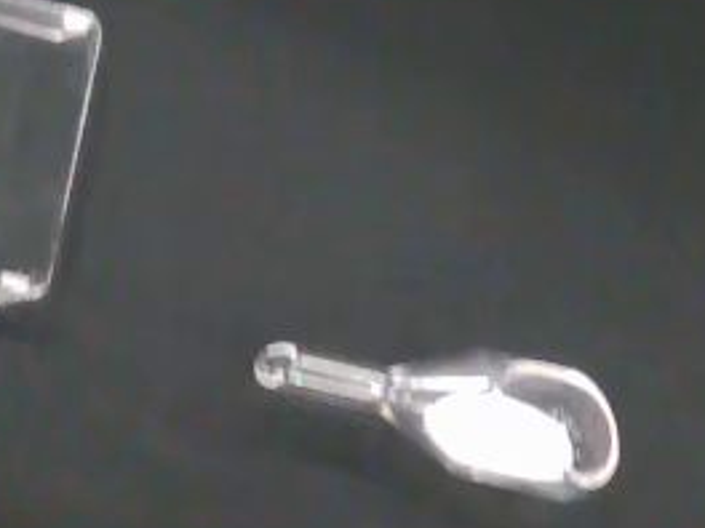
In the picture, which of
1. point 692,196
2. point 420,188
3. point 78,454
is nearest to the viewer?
point 78,454

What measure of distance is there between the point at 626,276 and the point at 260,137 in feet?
0.408

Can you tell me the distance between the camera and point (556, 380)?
468mm

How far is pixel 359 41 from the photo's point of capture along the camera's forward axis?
519 mm

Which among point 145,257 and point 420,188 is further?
point 420,188

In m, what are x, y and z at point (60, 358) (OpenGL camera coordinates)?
(-0.078, -0.025, -0.439)

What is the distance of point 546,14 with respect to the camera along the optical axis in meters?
0.552

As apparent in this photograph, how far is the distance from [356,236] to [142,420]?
9.0 cm

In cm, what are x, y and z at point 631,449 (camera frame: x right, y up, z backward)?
(8.3, -5.5, -48.7)

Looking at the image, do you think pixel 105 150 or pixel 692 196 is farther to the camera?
pixel 692 196

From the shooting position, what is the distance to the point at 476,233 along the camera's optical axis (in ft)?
1.646

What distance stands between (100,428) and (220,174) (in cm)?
8.8

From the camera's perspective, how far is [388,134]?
0.507 metres

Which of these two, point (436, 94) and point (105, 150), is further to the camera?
point (436, 94)

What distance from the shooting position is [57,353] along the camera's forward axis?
43.9 centimetres

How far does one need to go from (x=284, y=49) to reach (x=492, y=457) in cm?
14.3

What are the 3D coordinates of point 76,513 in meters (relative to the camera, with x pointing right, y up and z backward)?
(-0.070, -0.063, -0.422)

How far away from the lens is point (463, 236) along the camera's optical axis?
0.500 meters

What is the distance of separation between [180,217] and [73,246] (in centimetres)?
3.3

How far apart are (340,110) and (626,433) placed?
0.132 m

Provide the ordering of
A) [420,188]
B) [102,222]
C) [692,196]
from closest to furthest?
[102,222], [420,188], [692,196]

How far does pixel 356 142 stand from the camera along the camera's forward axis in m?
0.502

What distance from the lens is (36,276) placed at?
446 millimetres
